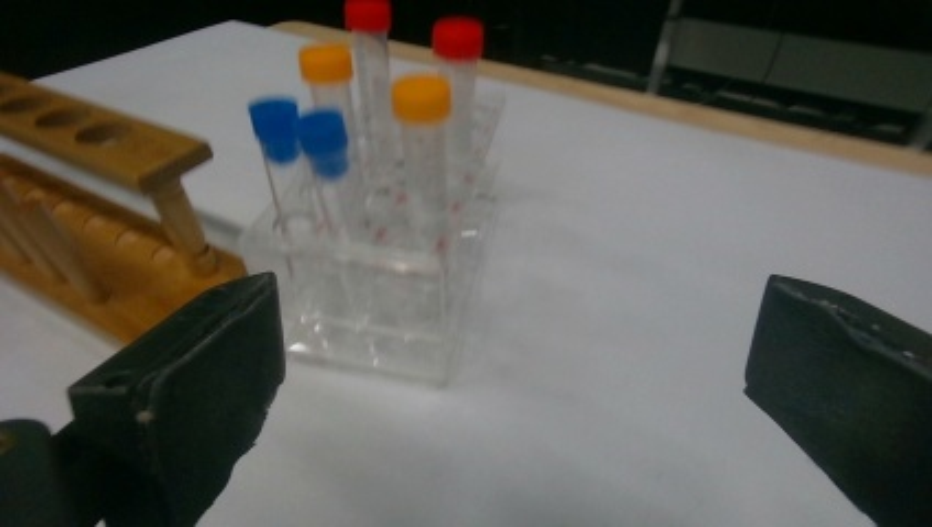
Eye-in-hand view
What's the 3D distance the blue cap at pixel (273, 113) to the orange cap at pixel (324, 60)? 1.6 in.
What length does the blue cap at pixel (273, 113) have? 0.8 in.
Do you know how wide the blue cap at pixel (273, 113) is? 0.5 in.
